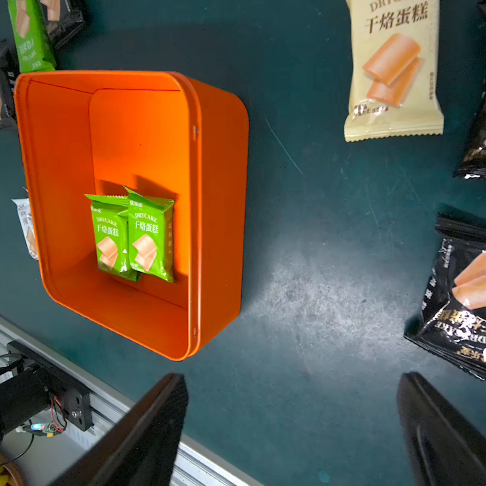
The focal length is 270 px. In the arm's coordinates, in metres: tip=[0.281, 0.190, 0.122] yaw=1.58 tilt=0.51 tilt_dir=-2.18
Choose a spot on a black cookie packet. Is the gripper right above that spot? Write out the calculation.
Black cookie packet: pixel (484, 260)
Where the gripper would land: (356, 286)
Offset right in the picture ≈ 0.070 m
Offset up in the picture ≈ 0.029 m
Picture right, in the arm's axes = (cos(yaw), sin(yaw)) = (cos(1.58), sin(1.58)) = (-0.009, 1.000)
Picture up, in the arm's axes = (-sin(yaw), cos(yaw)) = (-1.000, -0.009)
Move = offset right × picture right + offset up × picture up = 0.070 × (-0.009, 1.000) + 0.029 × (-1.000, -0.009) = (-0.030, 0.070) m
New position = tip + move = (0.281, 0.190) + (-0.030, 0.070) = (0.251, 0.260) m
Distance to move = √((-0.030)² + 0.070²) = 0.076 m
Lined up (within 0.02 m)? 0.076 ≥ 0.02, so no
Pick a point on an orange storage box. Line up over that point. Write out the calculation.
Orange storage box: pixel (152, 132)
Where the gripper would land: (356, 286)
Offset right in the picture ≈ -0.186 m
Offset up in the picture ≈ 0.111 m
Picture right, in the arm's axes = (cos(yaw), sin(yaw)) = (cos(1.58), sin(1.58)) = (-0.009, 1.000)
Picture up, in the arm's axes = (-sin(yaw), cos(yaw)) = (-1.000, -0.009)
Move = offset right × picture right + offset up × picture up = -0.186 × (-0.009, 1.000) + 0.111 × (-1.000, -0.009) = (-0.109, -0.187) m
New position = tip + move = (0.281, 0.190) + (-0.109, -0.187) = (0.172, 0.003) m
Distance to move = √((-0.109)² + (-0.187)²) = 0.216 m
Already lined up (within 0.02 m)? 0.216 ≥ 0.02, so no
